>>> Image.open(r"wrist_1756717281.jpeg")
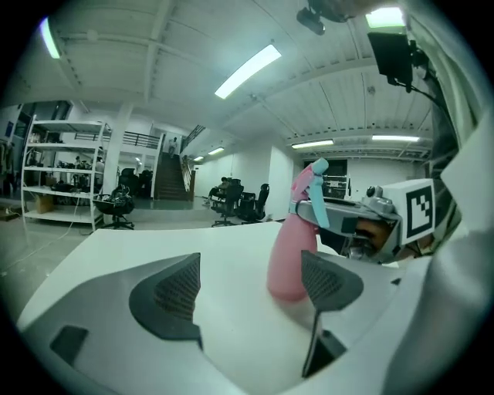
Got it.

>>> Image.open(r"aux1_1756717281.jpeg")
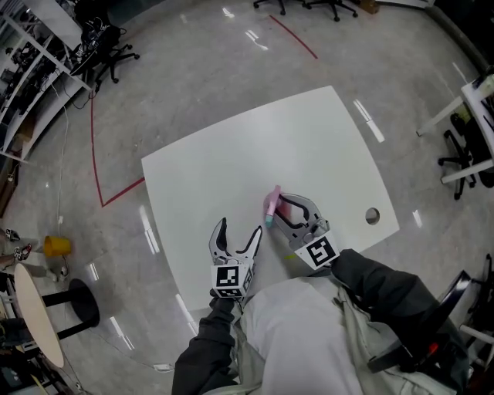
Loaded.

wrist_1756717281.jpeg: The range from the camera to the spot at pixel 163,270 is 47 millimetres.
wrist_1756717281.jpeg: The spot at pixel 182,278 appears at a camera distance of 56 millimetres.
